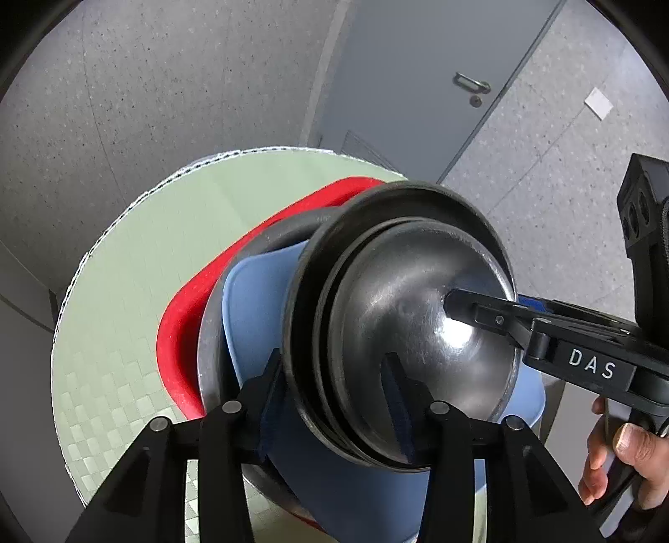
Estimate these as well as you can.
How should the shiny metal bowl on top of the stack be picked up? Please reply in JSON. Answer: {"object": "top metal bowl", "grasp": "pinch the rim", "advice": "lift slowly straight up so the bowls beneath it don't shift"}
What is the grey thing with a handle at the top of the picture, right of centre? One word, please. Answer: Door
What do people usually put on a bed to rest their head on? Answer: A pillow
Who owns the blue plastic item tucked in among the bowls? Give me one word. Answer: Unknown
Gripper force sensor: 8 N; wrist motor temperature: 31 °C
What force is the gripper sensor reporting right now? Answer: The gripper force sensor reads 8 N.
Give me the range from the camera to the steel bowl at column 418, row 359. Answer: 5.6 inches
